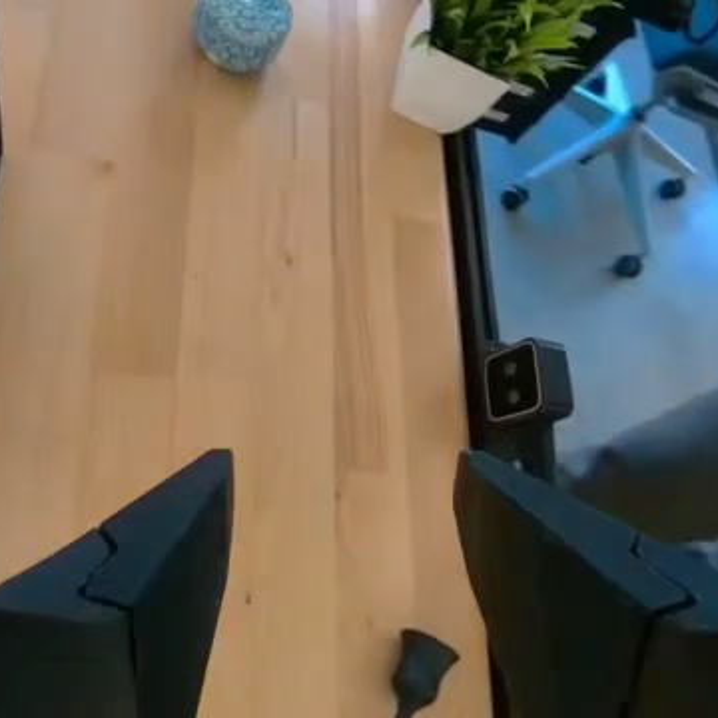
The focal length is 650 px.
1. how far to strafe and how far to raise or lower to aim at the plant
0.125 metres right; 0.110 metres up
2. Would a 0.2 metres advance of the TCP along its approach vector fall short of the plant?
yes
